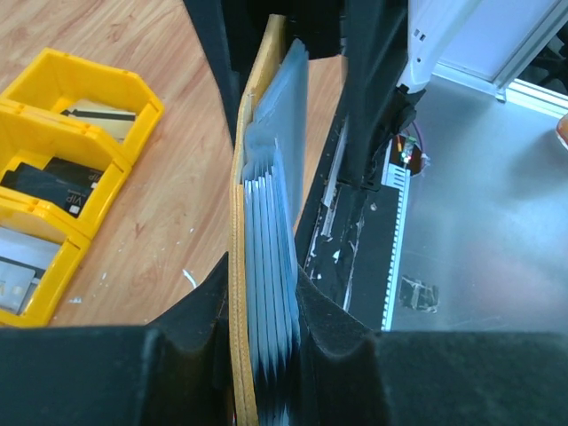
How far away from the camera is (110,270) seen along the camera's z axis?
472mm

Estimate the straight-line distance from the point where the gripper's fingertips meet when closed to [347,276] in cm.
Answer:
40.3

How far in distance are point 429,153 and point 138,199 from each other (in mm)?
498

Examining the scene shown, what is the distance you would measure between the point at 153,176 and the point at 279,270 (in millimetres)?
504

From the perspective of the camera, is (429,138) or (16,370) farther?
(429,138)

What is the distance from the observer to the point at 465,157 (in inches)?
27.78

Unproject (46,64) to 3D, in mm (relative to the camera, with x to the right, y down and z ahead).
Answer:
(-341, -213, 532)

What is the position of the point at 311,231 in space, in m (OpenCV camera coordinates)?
(0.040, 0.027, 0.563)

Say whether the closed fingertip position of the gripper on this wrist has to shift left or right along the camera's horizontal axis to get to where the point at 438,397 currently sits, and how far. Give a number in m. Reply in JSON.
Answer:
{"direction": "right", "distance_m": 0.020}

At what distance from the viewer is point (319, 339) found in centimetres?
7.3

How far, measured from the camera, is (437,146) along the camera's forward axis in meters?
0.704

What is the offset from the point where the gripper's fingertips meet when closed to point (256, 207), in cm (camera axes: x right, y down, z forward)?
(0.0, -2.2, -5.2)

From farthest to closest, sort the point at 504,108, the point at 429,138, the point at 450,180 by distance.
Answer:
the point at 504,108 → the point at 429,138 → the point at 450,180

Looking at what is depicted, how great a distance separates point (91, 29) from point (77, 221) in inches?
17.00

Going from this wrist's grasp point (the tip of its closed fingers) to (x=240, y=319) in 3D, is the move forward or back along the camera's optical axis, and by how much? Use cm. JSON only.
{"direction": "back", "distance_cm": 7.0}

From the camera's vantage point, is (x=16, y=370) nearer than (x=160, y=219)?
Yes

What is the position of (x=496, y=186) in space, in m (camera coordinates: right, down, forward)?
(0.371, -0.046, 0.684)

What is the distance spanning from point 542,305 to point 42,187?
728 mm

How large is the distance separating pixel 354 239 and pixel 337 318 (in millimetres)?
487

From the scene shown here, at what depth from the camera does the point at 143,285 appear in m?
0.471

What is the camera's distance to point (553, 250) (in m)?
0.636

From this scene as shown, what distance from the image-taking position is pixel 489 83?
2.726 feet

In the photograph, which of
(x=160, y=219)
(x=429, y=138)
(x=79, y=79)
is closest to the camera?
(x=160, y=219)

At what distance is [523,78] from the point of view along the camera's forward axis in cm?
222.6

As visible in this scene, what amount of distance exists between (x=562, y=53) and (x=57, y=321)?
2.640m

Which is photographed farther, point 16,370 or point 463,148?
point 463,148

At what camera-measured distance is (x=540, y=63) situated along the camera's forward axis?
2.225 meters
